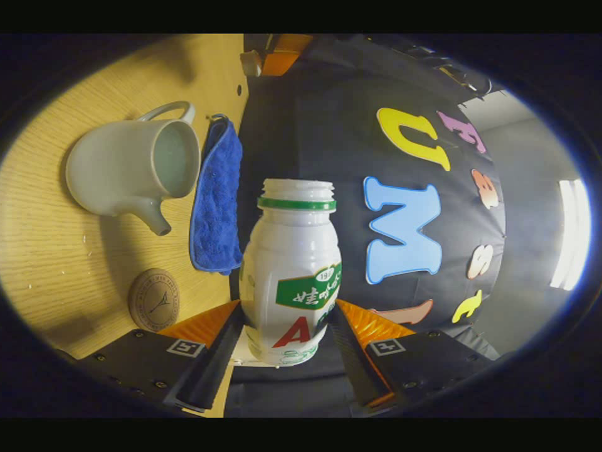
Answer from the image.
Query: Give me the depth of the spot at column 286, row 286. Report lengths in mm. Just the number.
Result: 99
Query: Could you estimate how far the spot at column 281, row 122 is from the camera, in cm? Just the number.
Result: 63.5
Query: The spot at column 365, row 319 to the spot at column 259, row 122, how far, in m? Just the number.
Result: 0.725
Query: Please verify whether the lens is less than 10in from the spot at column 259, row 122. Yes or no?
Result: No.
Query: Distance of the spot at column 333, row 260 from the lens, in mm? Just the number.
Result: 108
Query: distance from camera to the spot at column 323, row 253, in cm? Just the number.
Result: 10.4
